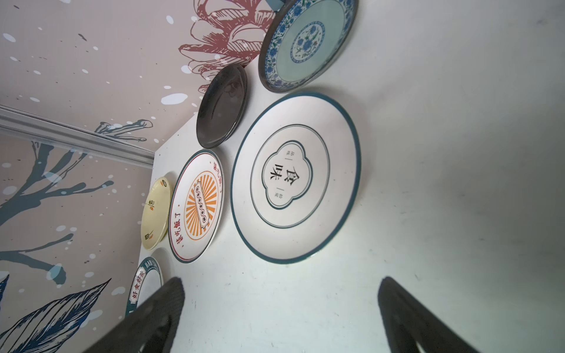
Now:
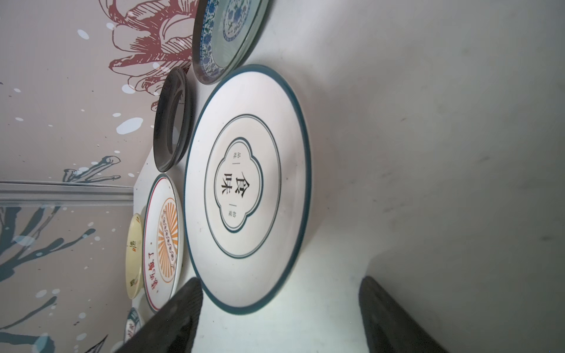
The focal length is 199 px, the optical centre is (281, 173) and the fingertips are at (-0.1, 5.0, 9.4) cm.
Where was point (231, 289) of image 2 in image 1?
[272, 247]
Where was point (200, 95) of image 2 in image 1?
[255, 94]
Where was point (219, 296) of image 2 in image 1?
[260, 250]
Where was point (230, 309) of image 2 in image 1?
[271, 260]
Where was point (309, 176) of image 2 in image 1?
[357, 183]
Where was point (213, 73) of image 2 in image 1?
[276, 83]
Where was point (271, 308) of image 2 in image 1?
[303, 265]
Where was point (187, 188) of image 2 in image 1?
[237, 168]
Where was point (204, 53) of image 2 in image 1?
[268, 63]
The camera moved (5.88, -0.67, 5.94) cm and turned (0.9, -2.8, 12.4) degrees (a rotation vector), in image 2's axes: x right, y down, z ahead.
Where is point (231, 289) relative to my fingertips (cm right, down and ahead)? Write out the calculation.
Match in image 1: (272, 247)
Lens distortion: small
Without the rotation = (272, 247) rotated by (-0.9, 2.8, -12.4) degrees = (298, 250)
Shift in x = 298 - 231 = 67 px
Pixels from centre = 298 - 281 = 17 px
Depth = (focal length × move right - pixels from centre × move ahead) / shift = (199 × 5.88 - 17 × 5.94) / 67 = (1170.12 - 100.98) / 67 = 1069.14 / 67 = 16.0 cm
Right of the camera ≈ -4.0 cm
Down from the camera ≈ 8.7 cm
Offset = (right, down, depth) - fingertips = (-4.0, 8.7, 16.0) - (-0.1, 5.0, 9.4) = (-3.9, 3.7, 6.6) cm
Would the fingertips close on that exact spot? no
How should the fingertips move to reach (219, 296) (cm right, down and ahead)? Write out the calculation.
Match in image 1: (260, 250)
Lens distortion: small
Without the rotation = (260, 250) rotated by (-0.9, 2.8, -12.4) degrees = (287, 255)
Shift in x = 287 - 219 = 68 px
Pixels from centre = 287 - 281 = 6 px
Depth = (focal length × move right - pixels from centre × move ahead) / shift = (199 × 5.88 - 6 × 5.94) / 68 = (1170.12 - 35.64) / 68 = 1134.48 / 68 = 16.7 cm
Right of the camera ≈ -5.2 cm
Down from the camera ≈ 9.7 cm
Offset = (right, down, depth) - fingertips = (-5.2, 9.7, 16.7) - (-0.1, 5.0, 9.4) = (-5.1, 4.7, 7.3) cm
Would the fingertips close on that exact spot? no
